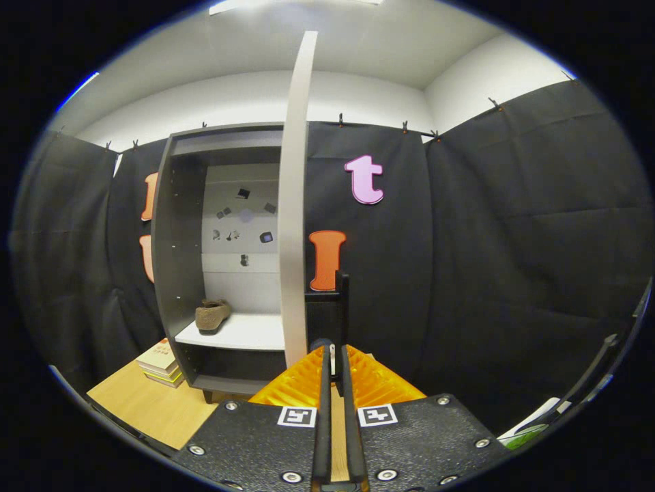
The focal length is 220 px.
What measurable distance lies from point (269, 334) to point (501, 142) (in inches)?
46.95

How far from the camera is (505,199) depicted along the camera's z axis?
665 mm

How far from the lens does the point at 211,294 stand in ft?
2.263

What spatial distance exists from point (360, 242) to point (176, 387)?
102.3 centimetres

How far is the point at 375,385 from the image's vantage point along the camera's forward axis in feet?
0.275

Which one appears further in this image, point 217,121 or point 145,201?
point 217,121

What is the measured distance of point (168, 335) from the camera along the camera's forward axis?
16.39 inches

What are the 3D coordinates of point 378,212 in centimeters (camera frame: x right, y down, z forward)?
(23.5, -18.1, 100.8)

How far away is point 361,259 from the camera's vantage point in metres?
0.988

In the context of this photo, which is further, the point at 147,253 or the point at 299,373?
the point at 147,253

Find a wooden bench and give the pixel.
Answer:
[153,410]

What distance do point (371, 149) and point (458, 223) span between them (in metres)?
0.600

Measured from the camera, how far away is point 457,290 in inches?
35.50

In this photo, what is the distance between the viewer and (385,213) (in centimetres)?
100.9

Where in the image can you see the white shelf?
(243,333)

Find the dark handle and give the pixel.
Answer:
[332,297]

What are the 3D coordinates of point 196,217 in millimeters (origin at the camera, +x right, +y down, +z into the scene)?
(-426, -110, 638)

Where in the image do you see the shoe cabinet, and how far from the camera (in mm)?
(208, 273), 687 mm

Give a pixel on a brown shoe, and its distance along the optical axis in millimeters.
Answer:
(211, 316), 495 millimeters

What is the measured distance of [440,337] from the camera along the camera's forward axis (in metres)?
0.931

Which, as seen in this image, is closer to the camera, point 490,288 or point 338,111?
point 490,288

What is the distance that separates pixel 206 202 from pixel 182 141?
302 millimetres
